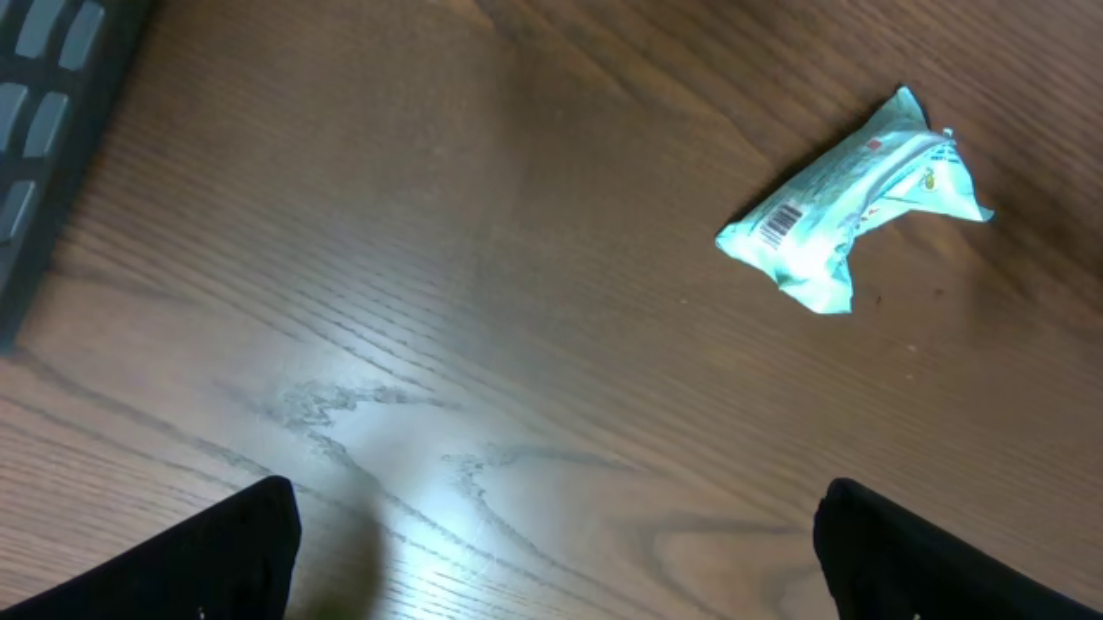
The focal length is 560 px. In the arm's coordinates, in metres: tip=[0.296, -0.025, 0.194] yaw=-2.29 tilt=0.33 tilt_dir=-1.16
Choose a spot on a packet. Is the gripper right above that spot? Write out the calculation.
Packet: pixel (893, 171)
Going straight down, the gripper lands at: (496, 314)
Gap right in the image ≈ 0.183 m
Gap up in the image ≈ 0.075 m
Image right, in the arm's axes = (cos(yaw), sin(yaw)) = (cos(-2.29), sin(-2.29)) = (-0.659, -0.752)
Image up, in the arm's axes = (-sin(yaw), cos(yaw)) = (0.752, -0.659)
Move = gap right × image right + gap up × image up = 0.183 × (-0.659, -0.752) + 0.075 × (0.752, -0.659) = (-0.064, -0.187) m
Goal = tip + move = (0.296, -0.025) + (-0.064, -0.187) = (0.232, -0.212) m
Length of the move = √((-0.064)² + (-0.187)²) = 0.198 m
Lined up (within 0.02 m)? 0.198 ≥ 0.02, so no
